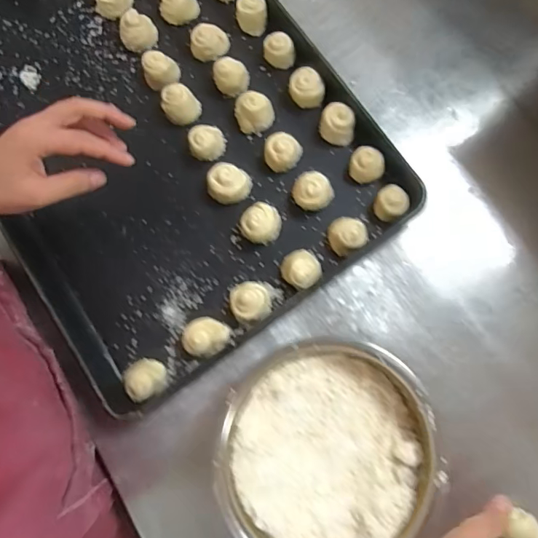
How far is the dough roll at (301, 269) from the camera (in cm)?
51.6
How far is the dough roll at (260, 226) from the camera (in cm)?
53.0
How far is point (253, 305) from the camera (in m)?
0.492
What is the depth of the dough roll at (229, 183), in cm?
54.0
